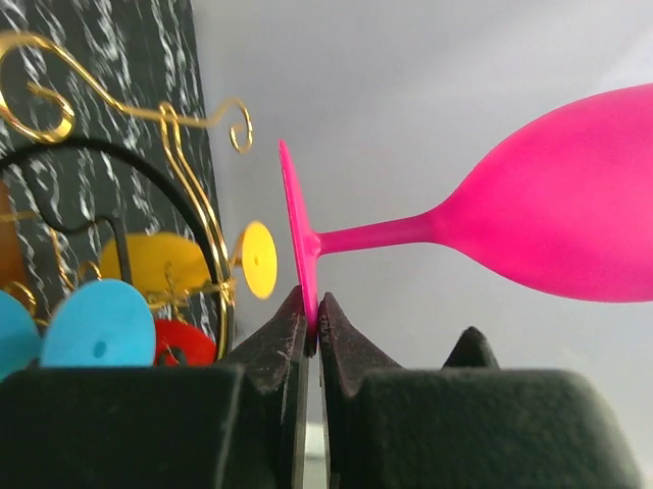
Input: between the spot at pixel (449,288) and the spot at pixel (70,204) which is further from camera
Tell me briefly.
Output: My answer is the spot at pixel (449,288).
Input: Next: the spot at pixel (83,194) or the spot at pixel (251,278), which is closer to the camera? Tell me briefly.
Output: The spot at pixel (251,278) is closer to the camera.
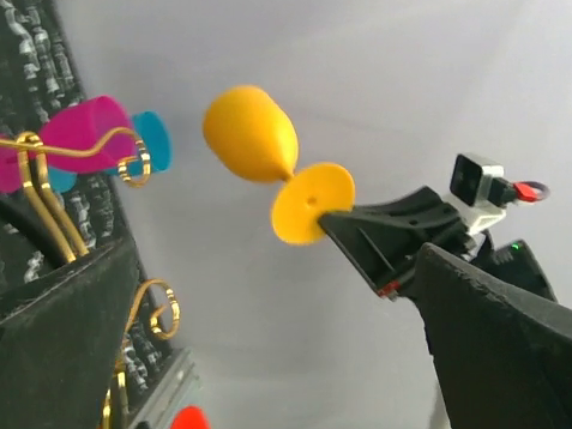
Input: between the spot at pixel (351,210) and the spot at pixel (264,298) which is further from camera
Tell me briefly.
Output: My answer is the spot at pixel (264,298).
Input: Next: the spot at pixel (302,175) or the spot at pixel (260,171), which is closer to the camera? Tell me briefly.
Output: The spot at pixel (302,175) is closer to the camera.
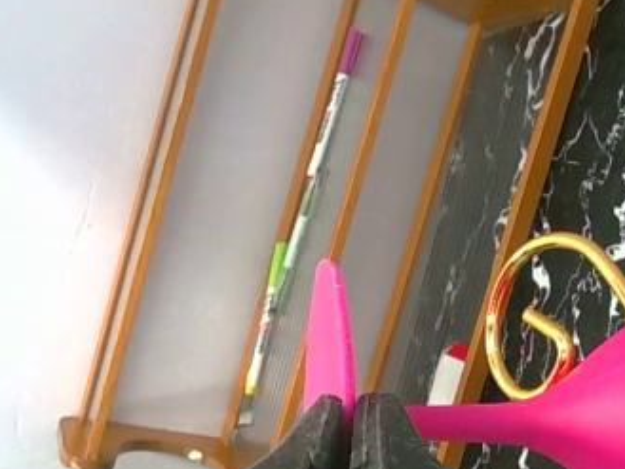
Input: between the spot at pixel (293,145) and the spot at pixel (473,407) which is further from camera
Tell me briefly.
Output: My answer is the spot at pixel (293,145).
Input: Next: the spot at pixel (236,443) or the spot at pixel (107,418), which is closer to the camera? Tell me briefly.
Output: The spot at pixel (107,418) is closer to the camera.
